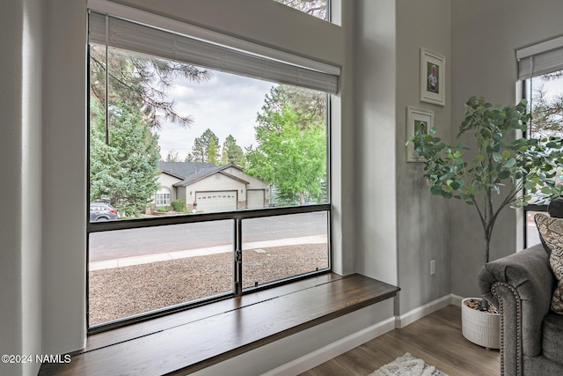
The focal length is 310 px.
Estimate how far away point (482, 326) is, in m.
2.041
